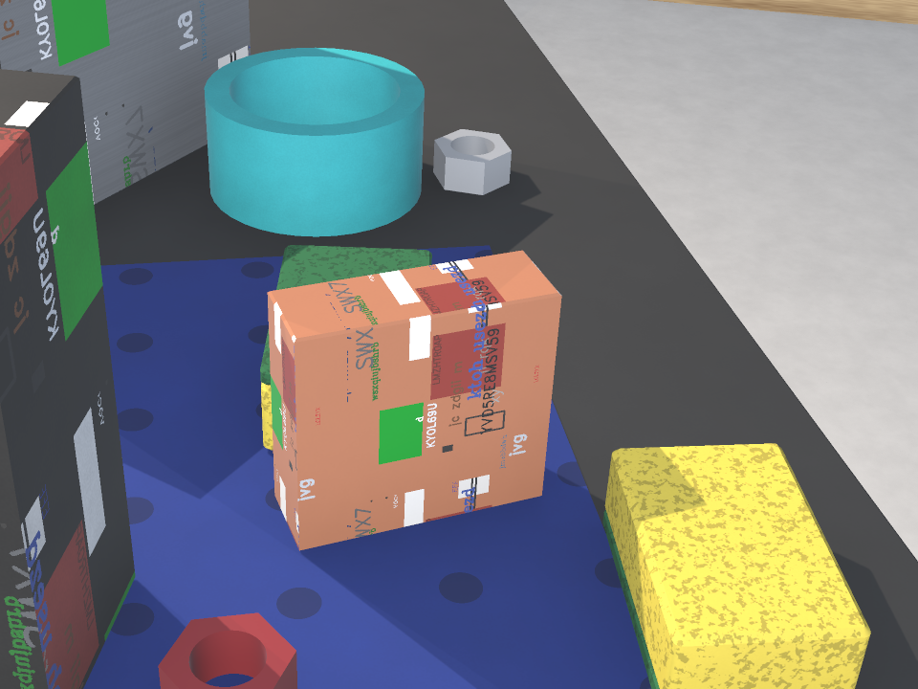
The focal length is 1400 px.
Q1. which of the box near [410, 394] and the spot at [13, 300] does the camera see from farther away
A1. The box near [410, 394].

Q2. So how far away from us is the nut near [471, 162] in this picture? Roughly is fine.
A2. Approximately 64 cm.

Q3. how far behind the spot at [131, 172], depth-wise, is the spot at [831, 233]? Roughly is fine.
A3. Approximately 161 cm.

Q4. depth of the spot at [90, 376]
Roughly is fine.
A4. Approximately 37 cm.

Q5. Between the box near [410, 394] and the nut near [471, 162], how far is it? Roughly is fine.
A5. Approximately 24 cm.

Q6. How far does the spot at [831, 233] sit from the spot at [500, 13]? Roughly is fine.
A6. Approximately 151 cm.

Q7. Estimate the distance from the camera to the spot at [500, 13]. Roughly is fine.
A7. Approximately 85 cm.

